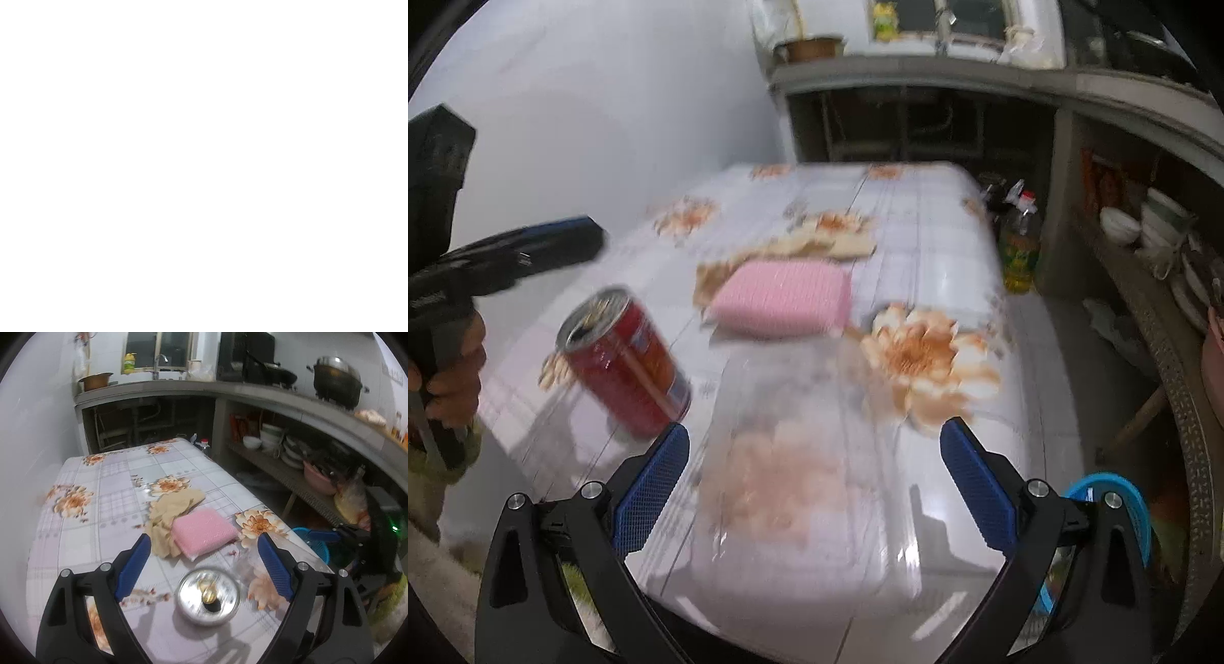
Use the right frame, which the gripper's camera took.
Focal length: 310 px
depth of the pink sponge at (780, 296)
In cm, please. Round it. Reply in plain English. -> The pink sponge at (780, 296) has a depth from the camera of 24 centimeters.
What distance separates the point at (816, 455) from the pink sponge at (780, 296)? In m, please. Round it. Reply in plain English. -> Taking depth into account, the point at (816, 455) and the pink sponge at (780, 296) are 0.12 meters apart.
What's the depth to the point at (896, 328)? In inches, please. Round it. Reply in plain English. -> Along the camera's viewing axis, the point at (896, 328) is 9 inches out.
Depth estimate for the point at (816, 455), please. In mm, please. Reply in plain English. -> The camera is separated from the point at (816, 455) by 173 millimeters.
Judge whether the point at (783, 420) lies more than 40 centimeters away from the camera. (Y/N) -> N.
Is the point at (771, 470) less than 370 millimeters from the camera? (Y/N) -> Y.
